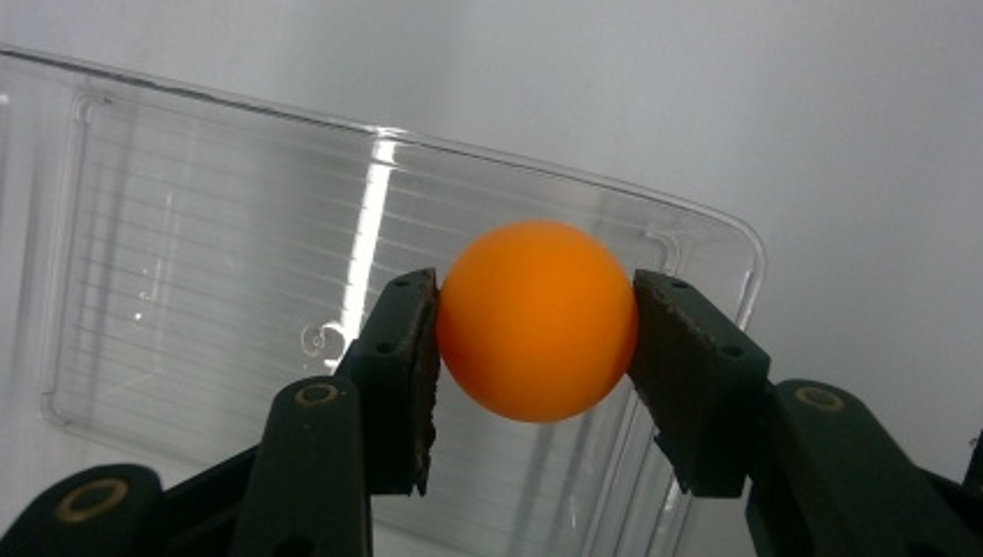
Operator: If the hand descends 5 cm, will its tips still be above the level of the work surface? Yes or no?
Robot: Yes.
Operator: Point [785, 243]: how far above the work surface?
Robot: ~0.0 cm.
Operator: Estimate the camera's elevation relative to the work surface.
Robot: ~19.7 cm.
